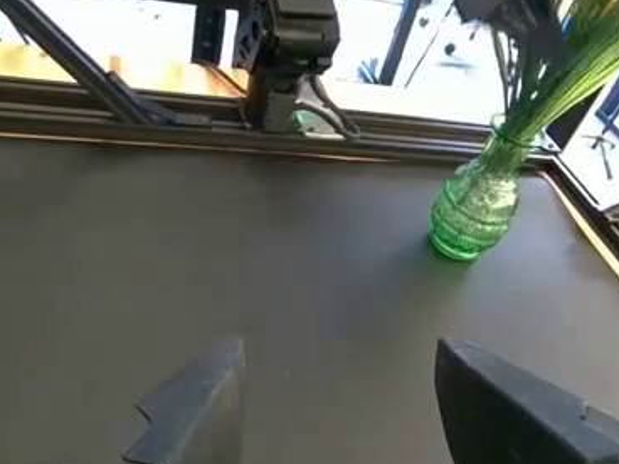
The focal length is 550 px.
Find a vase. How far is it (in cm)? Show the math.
Position in the image: (473, 207)
Edges: (451, 258), (508, 134)
Size in the image = √((508 - 451)² + (258 - 134)²) = 136 px
Actual size ≈ 12.5 cm
Depth = focal length · actual size / size in the image = 550 · 12.5 / 136 = 50.6 cm
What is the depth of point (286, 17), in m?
0.491
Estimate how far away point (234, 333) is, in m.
0.416
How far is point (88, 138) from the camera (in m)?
0.546
